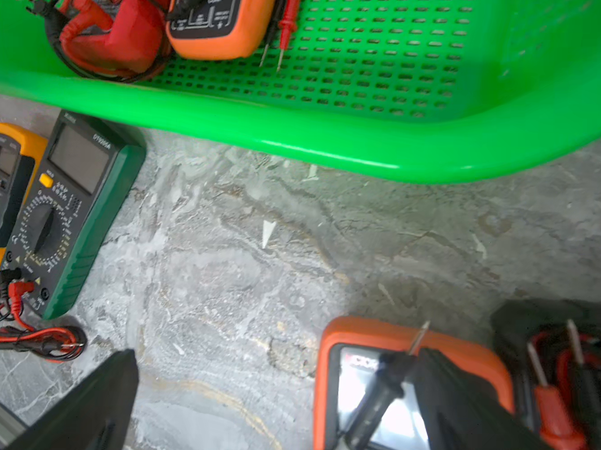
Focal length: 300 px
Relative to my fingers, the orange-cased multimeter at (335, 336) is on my right.
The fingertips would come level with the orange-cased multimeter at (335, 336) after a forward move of 1.6 inches.
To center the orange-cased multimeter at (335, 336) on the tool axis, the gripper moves 1.1 inches right and 1.3 inches down.
